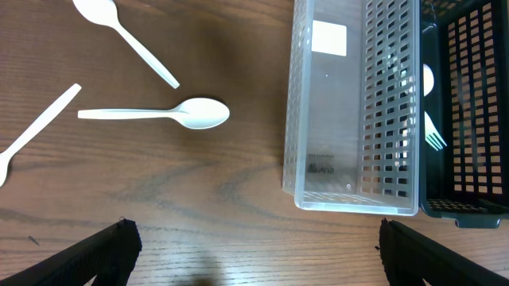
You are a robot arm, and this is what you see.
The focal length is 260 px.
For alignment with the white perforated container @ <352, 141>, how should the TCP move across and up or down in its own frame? Go 129 millimeters right and 78 millimeters down.
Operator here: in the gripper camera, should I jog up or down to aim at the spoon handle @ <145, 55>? Up in the wrist-cam view.
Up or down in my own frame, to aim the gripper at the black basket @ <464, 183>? Move the gripper down.
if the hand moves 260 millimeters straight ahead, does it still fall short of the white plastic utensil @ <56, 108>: No.
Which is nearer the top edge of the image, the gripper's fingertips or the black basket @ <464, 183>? The black basket @ <464, 183> is nearer the top of the image than the gripper's fingertips.
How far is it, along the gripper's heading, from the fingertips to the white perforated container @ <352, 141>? 242 millimeters or so.
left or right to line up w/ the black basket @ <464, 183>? Right, no doubt.
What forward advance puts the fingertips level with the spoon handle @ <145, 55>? Roughly 249 millimeters.
